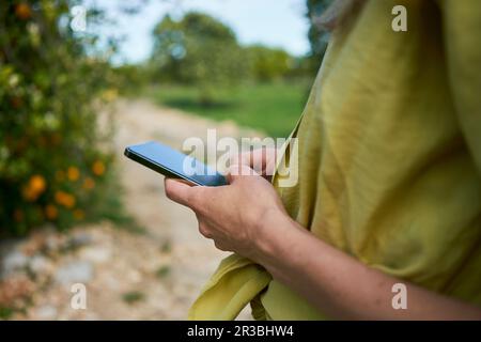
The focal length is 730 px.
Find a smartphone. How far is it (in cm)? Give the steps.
Pixel: (174, 164)
Endpoints: (125, 148), (227, 183)
Span in pixels = sqrt((227 - 125)^2 + (183 - 148)^2) = 108 px
Physical span ≈ 12.5 cm
Depth = focal length * physical span / span in pixels = 730 * 12.5 / 108 = 84.5 cm
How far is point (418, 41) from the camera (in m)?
0.63
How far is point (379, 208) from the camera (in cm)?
65.4
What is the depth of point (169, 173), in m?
0.83
